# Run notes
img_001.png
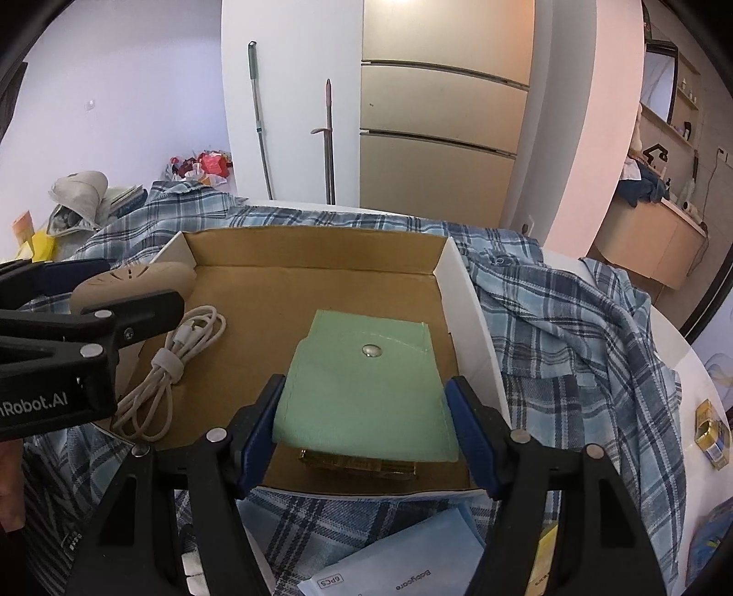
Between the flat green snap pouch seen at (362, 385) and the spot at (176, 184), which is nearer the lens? The flat green snap pouch seen at (362, 385)
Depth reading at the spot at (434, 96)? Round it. Approximately 66 cm
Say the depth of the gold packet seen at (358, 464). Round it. Approximately 11 cm
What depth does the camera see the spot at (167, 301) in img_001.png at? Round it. Approximately 10 cm
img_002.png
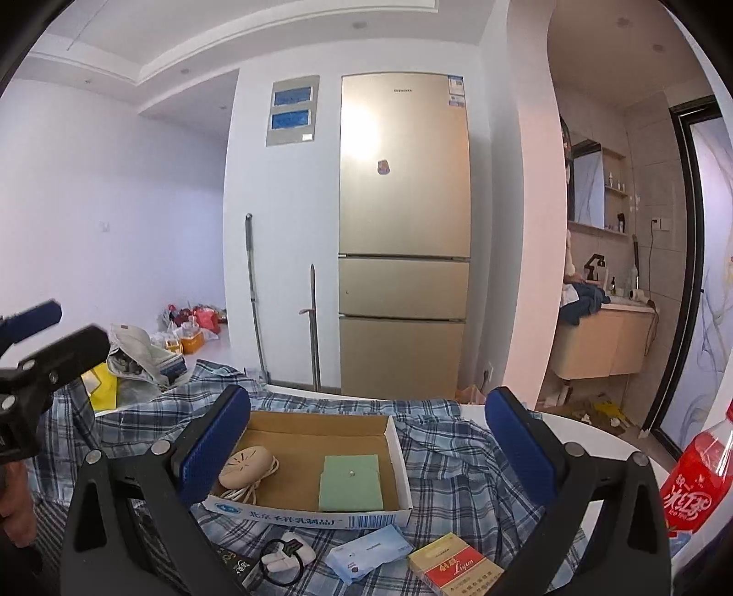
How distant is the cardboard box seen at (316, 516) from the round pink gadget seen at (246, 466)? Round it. Approximately 11 cm
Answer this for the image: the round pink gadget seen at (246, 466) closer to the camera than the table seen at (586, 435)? Yep
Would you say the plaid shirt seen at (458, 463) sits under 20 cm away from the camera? Nope
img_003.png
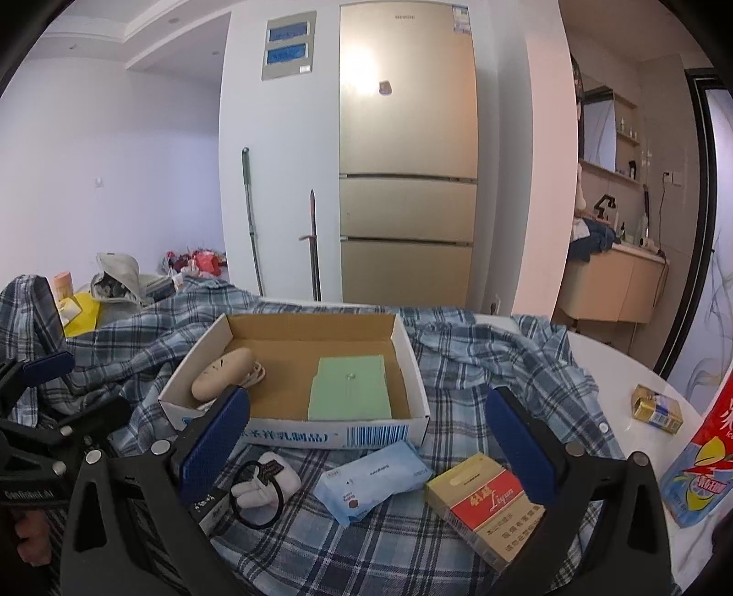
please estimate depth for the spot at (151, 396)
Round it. Approximately 22 cm
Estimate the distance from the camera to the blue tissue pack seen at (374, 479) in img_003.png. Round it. Approximately 16 cm
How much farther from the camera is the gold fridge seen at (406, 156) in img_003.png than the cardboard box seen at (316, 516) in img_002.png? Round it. 69 cm
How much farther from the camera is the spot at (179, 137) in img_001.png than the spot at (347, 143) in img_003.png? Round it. 112 cm
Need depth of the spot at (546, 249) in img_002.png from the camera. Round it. Approximately 104 cm
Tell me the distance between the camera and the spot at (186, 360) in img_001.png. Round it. Approximately 15 cm
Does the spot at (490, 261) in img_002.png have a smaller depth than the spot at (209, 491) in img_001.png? Nope
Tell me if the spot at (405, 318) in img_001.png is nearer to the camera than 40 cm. Yep
